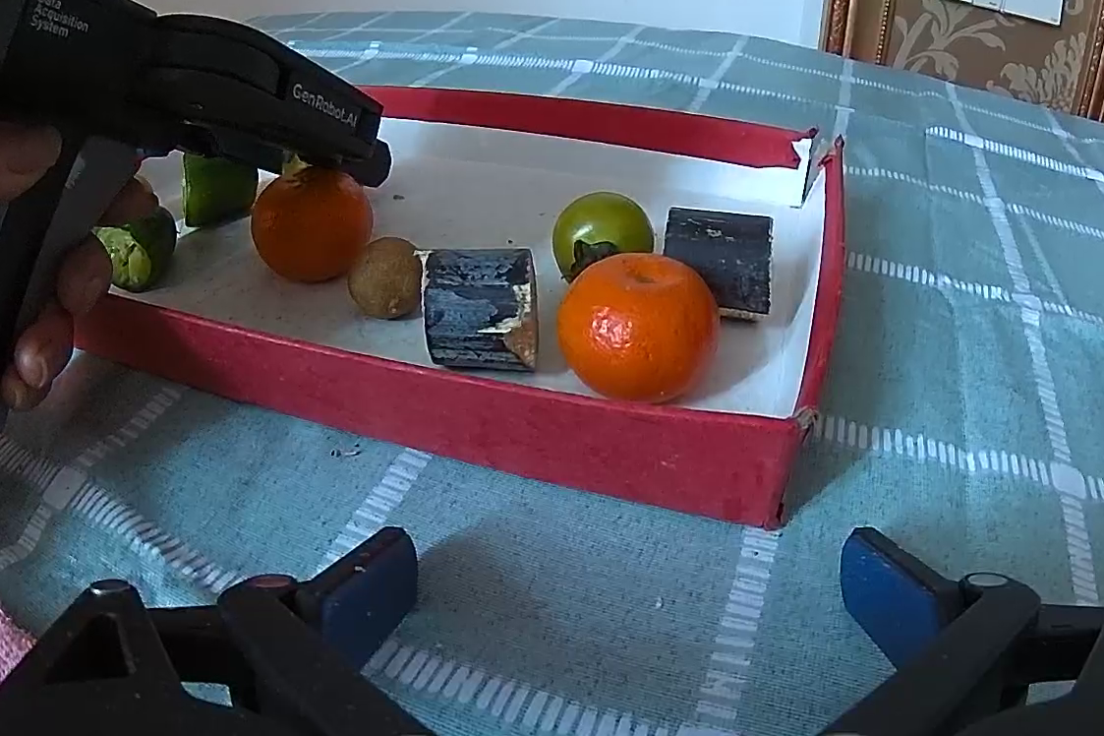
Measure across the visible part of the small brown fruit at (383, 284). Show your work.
Real size ≈ 2.6 cm
Edge pixels: (381, 319), (388, 236)
Size in the image = √((388 - 381)² + (319 - 236)²) = 83 px
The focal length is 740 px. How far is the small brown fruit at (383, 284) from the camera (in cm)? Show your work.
Distance = focal length · real size / size in the image = 740 · 2.6 / 83 = 23.2 cm
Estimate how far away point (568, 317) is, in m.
0.195
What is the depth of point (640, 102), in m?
0.426
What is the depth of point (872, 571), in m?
0.121
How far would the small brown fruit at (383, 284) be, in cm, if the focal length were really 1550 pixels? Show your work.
Distance = focal length · real size / size in the image = 1550 · 2.6 / 83 = 48.6 cm
